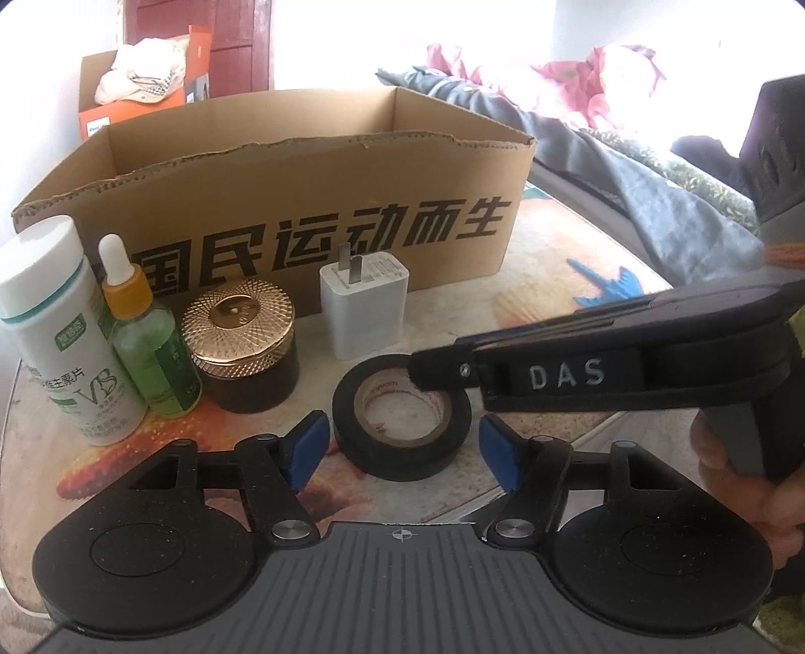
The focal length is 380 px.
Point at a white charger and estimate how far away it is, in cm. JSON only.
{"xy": [365, 310], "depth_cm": 18.8}
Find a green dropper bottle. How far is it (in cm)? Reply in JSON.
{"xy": [151, 342], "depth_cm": 13.3}
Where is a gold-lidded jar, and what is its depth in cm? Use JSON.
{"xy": [241, 342], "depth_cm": 15.0}
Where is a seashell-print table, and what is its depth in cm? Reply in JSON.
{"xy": [554, 281], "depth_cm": 28.9}
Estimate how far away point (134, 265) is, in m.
0.122
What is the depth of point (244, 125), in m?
0.295
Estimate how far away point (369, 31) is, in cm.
150.9
